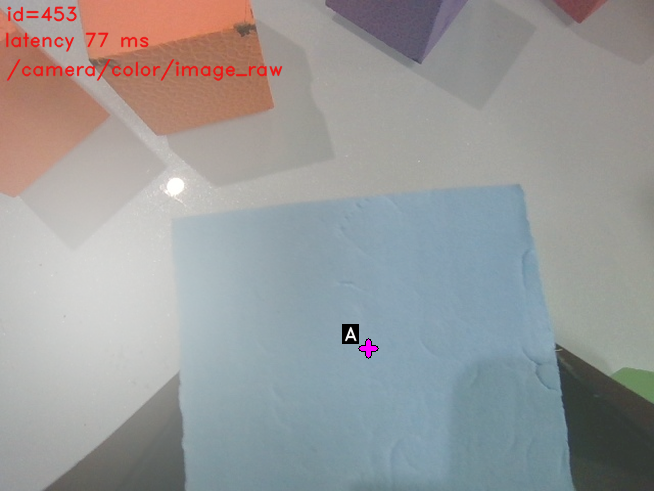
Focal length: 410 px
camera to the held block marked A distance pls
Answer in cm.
6.5 cm.
